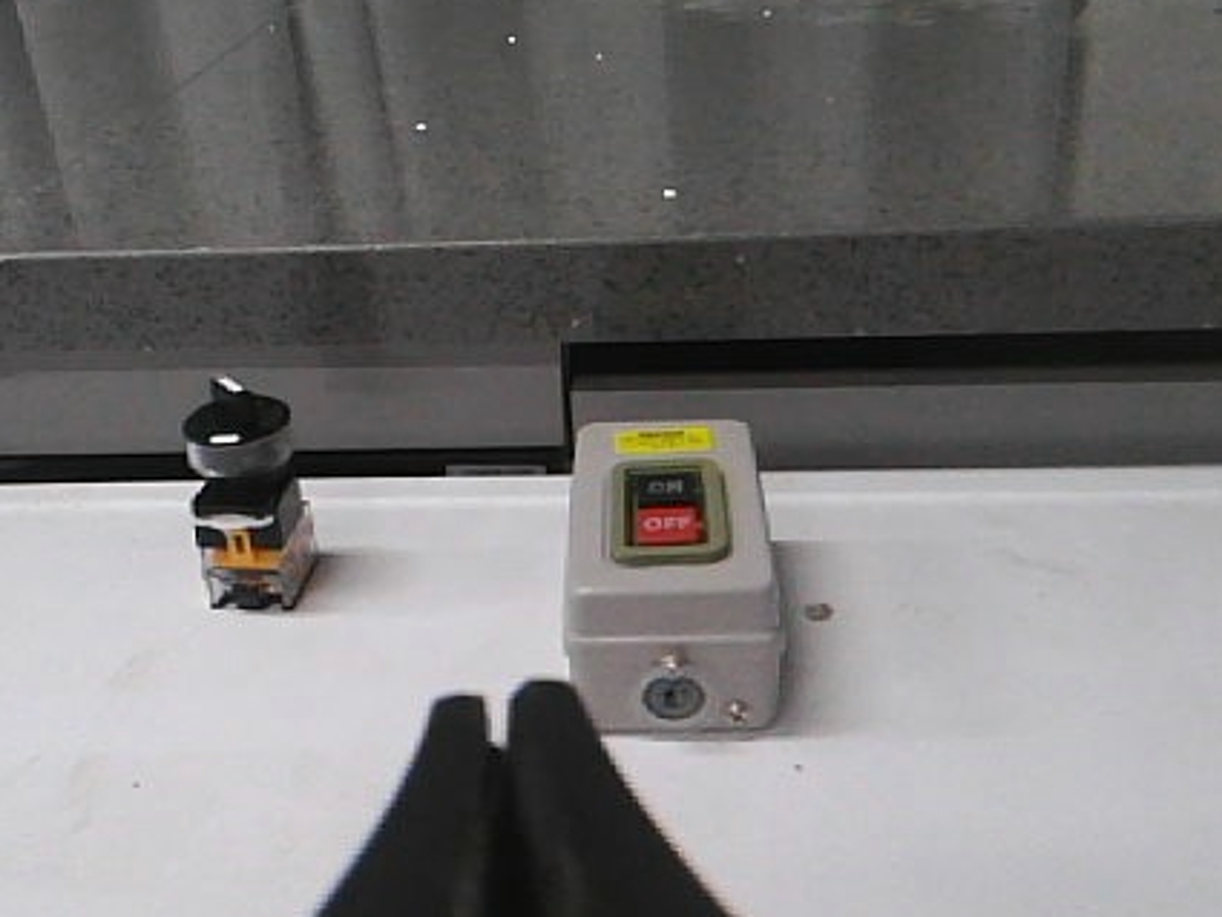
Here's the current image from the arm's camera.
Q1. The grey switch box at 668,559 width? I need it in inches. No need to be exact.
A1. 2 in

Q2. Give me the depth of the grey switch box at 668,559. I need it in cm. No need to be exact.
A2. 38 cm

